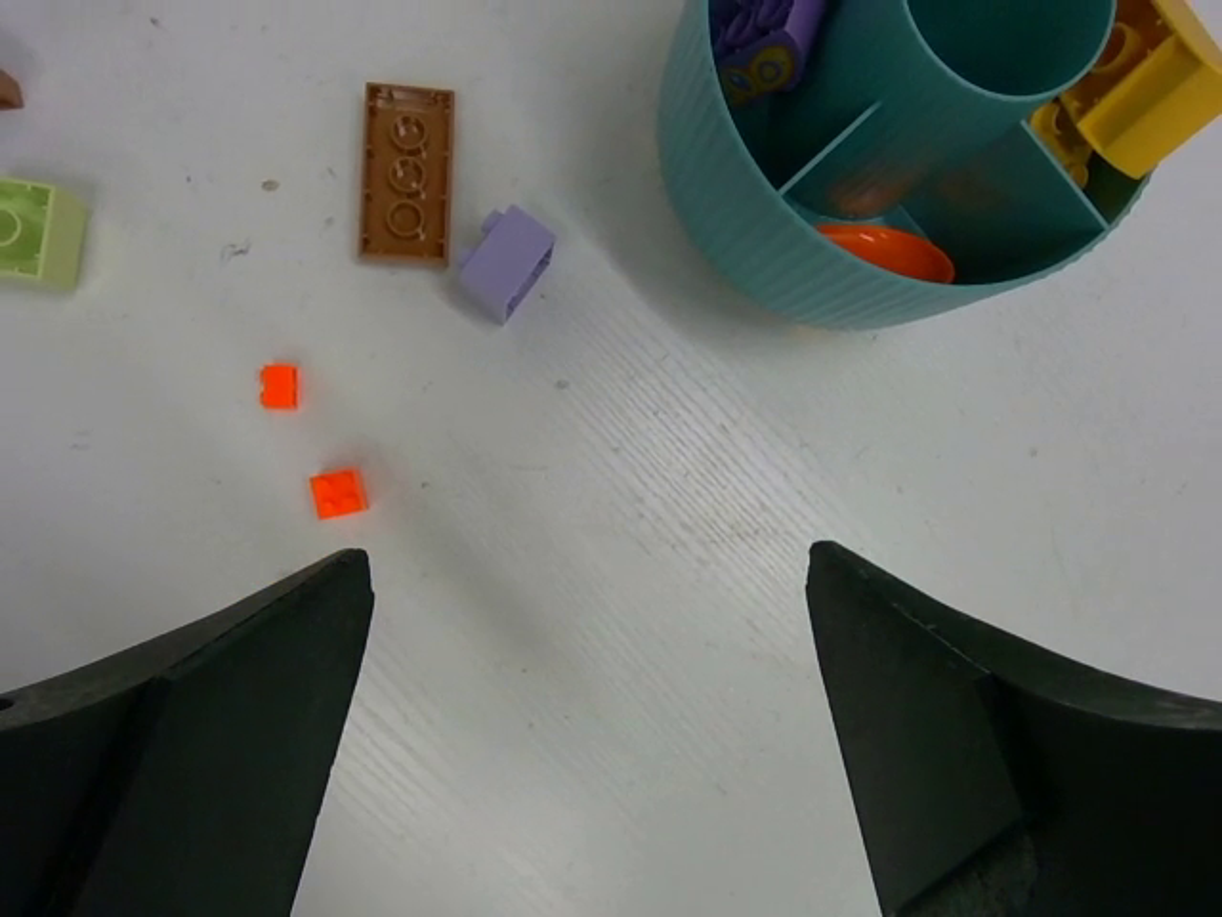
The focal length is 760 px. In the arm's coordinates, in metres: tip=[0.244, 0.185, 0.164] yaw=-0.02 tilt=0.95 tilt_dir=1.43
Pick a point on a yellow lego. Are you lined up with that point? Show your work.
Yellow lego: at (1152, 90)
Spot straight below the gripper: (543, 540)
Offset right in the picture ≈ 0.162 m
Offset up in the picture ≈ 0.124 m
Picture right, in the arm's axes = (cos(yaw), sin(yaw)) = (cos(-0.02), sin(-0.02)) = (1.000, -0.020)
Picture up, in the arm's axes = (-sin(yaw), cos(yaw)) = (0.020, 1.000)
Move = offset right × picture right + offset up × picture up = 0.162 × (1.000, -0.020) + 0.124 × (0.020, 1.000) = (0.164, 0.121) m
Target = tip + move = (0.244, 0.185) + (0.164, 0.121) = (0.408, 0.306) m
Distance to move = √(0.164² + 0.121²) = 0.204 m
Lined up (within 0.02 m)? 0.204 ≥ 0.02, so no
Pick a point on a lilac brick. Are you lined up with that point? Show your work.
Lilac brick: at (510, 258)
Spot straight below the gripper: (543, 540)
Offset right in the picture ≈ -0.012 m
Offset up in the picture ≈ 0.098 m
Picture right, in the arm's axes = (cos(yaw), sin(yaw)) = (cos(-0.02), sin(-0.02)) = (1.000, -0.020)
Picture up, in the arm's axes = (-sin(yaw), cos(yaw)) = (0.020, 1.000)
Move = offset right × picture right + offset up × picture up = -0.012 × (1.000, -0.020) + 0.098 × (0.020, 1.000) = (-0.010, 0.098) m
Target = tip + move = (0.244, 0.185) + (-0.010, 0.098) = (0.234, 0.283) m
Distance to move = √((-0.010)² + 0.098²) = 0.099 m
Lined up (within 0.02 m)? 0.099 ≥ 0.02, so no
